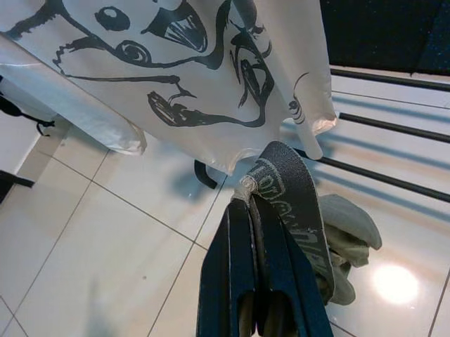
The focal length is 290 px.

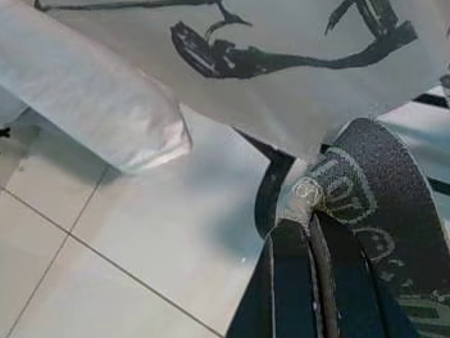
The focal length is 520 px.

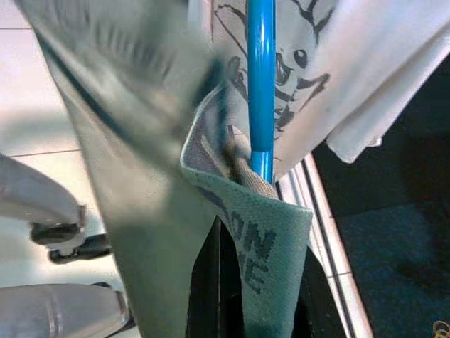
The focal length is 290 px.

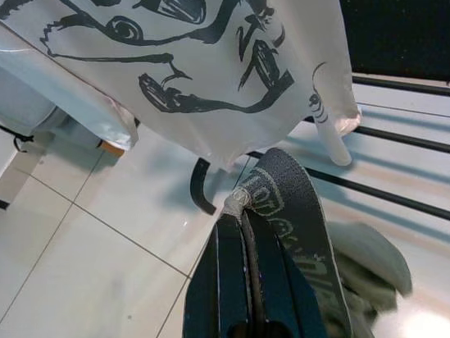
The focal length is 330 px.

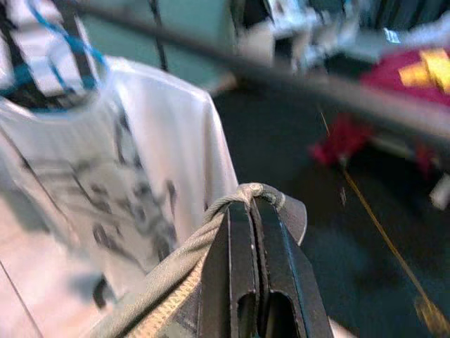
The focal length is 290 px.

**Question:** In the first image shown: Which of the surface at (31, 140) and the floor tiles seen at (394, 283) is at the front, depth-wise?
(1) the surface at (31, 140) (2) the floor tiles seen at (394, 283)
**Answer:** 2

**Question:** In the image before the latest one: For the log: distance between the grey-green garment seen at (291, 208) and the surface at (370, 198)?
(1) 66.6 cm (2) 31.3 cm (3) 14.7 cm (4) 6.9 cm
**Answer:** 1

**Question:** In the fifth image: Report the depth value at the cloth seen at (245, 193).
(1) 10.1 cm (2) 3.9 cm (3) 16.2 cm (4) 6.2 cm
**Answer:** 1

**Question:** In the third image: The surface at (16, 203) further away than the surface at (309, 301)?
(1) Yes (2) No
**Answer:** 1

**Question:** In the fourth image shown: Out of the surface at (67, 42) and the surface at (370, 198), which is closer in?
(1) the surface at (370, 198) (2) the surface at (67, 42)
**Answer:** 2

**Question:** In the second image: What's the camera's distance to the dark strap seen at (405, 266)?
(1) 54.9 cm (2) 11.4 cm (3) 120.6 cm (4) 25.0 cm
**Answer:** 2

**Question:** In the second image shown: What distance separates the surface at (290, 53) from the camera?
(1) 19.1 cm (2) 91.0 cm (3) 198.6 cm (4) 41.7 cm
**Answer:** 4

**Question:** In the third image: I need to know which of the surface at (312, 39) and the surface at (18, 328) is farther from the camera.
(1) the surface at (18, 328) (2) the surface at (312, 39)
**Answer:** 2

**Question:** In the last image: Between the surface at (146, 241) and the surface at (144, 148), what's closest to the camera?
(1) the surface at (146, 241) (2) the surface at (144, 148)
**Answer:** 2

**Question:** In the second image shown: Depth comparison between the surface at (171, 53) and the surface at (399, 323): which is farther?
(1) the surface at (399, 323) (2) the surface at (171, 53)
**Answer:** 2

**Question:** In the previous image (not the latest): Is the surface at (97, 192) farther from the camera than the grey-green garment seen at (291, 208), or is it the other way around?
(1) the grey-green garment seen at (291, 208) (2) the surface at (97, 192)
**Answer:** 2

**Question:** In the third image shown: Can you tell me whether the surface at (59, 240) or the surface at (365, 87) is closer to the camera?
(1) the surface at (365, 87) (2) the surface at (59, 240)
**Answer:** 1

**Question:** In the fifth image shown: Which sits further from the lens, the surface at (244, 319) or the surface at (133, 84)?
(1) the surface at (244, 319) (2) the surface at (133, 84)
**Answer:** 2

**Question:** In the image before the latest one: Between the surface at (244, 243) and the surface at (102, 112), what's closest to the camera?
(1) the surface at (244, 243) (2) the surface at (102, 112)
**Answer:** 1

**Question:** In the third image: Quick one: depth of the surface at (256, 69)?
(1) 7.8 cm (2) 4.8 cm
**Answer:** 1

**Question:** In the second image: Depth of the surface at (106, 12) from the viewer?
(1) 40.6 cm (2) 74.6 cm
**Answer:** 1

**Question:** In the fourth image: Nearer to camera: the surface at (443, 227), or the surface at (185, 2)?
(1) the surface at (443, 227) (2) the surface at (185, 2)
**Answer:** 2

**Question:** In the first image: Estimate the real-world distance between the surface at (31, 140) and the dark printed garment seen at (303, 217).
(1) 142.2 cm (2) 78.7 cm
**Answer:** 1

